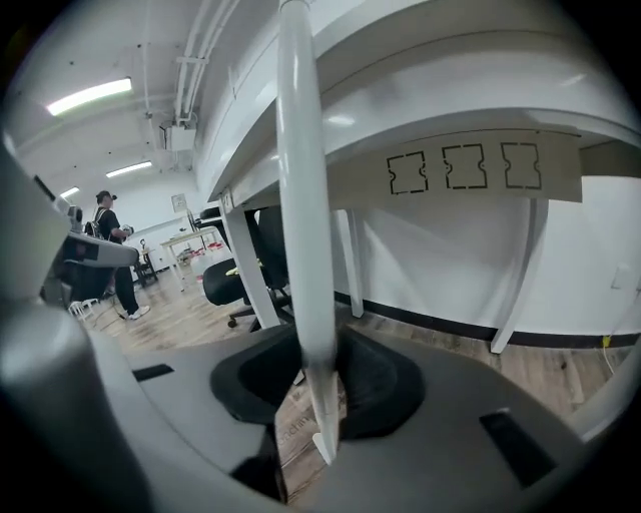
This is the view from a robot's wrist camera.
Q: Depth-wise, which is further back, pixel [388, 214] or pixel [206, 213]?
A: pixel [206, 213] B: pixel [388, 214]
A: A
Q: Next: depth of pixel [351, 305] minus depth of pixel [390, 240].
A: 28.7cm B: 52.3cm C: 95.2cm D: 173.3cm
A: A
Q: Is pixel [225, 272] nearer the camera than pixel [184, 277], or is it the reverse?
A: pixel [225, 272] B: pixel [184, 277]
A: A
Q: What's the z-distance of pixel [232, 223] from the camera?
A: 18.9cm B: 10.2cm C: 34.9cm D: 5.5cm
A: C
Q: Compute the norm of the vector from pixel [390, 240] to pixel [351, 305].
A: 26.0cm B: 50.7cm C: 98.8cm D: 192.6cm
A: B
